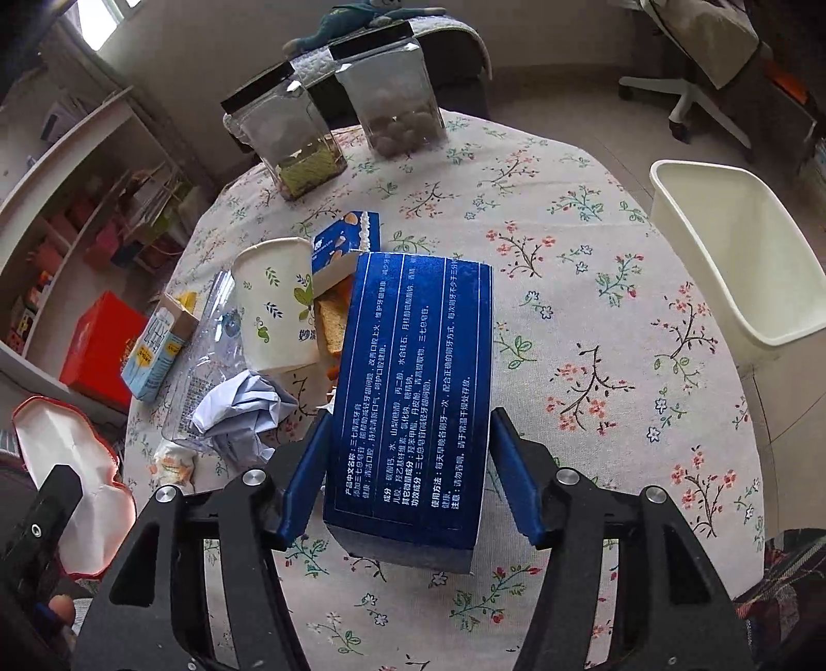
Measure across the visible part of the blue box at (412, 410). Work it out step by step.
Real size ≈ 5.3 cm
Edge pixels: (334, 402), (488, 419)
Size in the image = sqrt((488 - 334)^2 + (419 - 402)^2) = 155 px
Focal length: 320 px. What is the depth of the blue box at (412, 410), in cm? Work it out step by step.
Depth = focal length * real size / size in the image = 320 * 5.3 / 155 = 10.9 cm
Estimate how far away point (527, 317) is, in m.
0.195
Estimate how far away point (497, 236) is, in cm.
23.3
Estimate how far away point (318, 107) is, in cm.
49.6
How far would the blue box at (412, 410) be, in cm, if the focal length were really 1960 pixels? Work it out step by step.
Depth = focal length * real size / size in the image = 1960 * 5.3 / 155 = 67.0 cm
